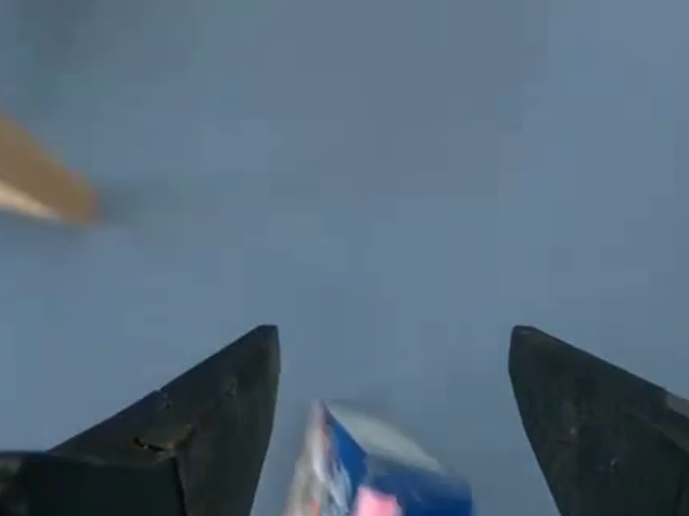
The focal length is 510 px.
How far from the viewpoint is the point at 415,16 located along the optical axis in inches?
12.56

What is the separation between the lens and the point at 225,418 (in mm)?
73

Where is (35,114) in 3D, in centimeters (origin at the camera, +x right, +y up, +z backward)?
(-16.1, 7.5, -26.7)

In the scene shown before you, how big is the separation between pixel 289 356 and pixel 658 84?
0.311 metres

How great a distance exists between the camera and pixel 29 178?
0.199 m

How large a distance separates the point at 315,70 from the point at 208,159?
3.26 inches

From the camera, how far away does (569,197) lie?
12.87 inches

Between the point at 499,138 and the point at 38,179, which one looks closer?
the point at 38,179

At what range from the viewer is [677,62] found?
35.7 cm

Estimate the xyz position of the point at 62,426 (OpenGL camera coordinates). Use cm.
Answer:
(-14.0, -8.4, -25.4)

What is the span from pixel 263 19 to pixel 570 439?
28.7 cm

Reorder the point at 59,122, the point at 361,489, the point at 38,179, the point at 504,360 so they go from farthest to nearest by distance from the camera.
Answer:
the point at 504,360 → the point at 59,122 → the point at 38,179 → the point at 361,489

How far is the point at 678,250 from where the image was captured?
33.8cm

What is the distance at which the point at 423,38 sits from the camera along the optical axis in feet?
1.046

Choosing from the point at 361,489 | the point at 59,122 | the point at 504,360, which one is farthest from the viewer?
the point at 504,360

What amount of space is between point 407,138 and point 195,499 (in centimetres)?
27.1

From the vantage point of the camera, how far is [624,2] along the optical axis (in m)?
0.354

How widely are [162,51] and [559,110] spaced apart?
24.7cm

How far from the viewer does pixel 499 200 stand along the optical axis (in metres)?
0.317

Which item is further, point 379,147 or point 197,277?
point 379,147

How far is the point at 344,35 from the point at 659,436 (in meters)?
0.294

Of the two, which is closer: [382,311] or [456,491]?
[456,491]

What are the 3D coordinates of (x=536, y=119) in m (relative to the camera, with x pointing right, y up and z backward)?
(0.123, 0.089, -0.328)
